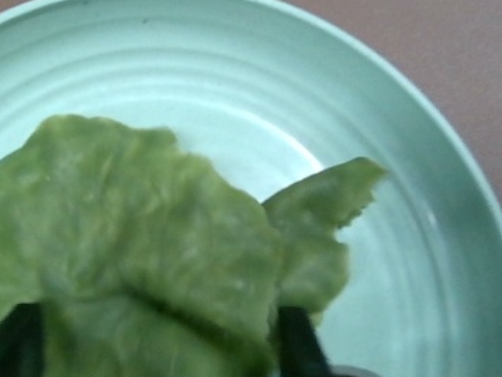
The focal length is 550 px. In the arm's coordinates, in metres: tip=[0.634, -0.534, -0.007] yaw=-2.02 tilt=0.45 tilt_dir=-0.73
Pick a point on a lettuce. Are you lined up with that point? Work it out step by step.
Lettuce: pixel (161, 272)
Spot straight below the gripper: (161, 344)
Offset right in the picture: about -0.002 m
Offset up in the picture: about 0.019 m
Picture right, in the arm's axes = (cos(yaw), sin(yaw)) = (cos(-2.02), sin(-2.02)) = (-0.434, -0.901)
Picture up, in the arm's axes = (-sin(yaw), cos(yaw)) = (0.901, -0.434)
Move = offset right * picture right + offset up * picture up = -0.002 * (-0.434, -0.901) + 0.019 * (0.901, -0.434) = (0.018, -0.006) m
Target = tip + move = (0.634, -0.534) + (0.018, -0.006) = (0.652, -0.540) m
Distance to move = sqrt(0.018^2 + (-0.006)^2) = 0.019 m
Lined up (within 0.02 m)? 0.019 < 0.02, so yes
